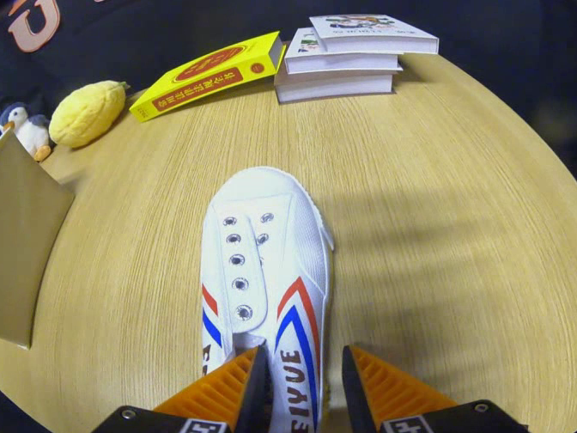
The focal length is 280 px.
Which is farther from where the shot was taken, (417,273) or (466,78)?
(466,78)

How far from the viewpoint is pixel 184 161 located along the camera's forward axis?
316 millimetres

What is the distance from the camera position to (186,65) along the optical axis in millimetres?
453

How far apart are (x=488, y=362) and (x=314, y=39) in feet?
1.61

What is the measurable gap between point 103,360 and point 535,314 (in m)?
0.35

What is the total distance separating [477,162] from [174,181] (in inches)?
12.47

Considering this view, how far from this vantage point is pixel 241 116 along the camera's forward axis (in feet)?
1.15

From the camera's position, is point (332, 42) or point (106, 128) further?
point (106, 128)

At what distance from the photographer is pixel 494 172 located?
0.21 m

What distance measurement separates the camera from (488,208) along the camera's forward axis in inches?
7.59

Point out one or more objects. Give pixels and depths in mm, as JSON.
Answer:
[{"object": "table", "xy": [472, 261], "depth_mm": 170}, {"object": "white shoe", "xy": [266, 261], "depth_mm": 158}]

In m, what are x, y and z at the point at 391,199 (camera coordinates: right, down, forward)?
(0.083, -0.017, 0.219)

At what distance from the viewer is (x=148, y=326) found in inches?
7.49

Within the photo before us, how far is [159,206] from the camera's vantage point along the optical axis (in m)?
0.28

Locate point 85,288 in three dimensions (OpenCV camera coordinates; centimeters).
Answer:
(-20.9, 7.8, 22.4)

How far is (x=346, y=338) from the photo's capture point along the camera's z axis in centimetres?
15.9

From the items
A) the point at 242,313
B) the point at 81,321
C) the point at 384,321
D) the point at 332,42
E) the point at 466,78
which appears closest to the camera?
the point at 242,313

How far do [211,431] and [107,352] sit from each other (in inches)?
7.34
